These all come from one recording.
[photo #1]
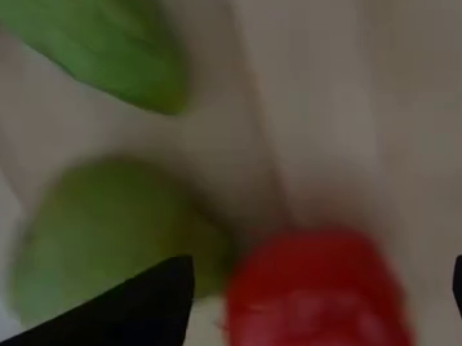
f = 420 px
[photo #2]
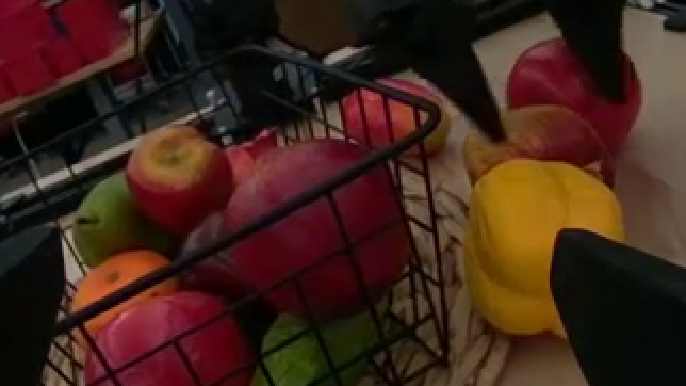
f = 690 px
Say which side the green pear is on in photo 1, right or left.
left
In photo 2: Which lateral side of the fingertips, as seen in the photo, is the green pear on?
left
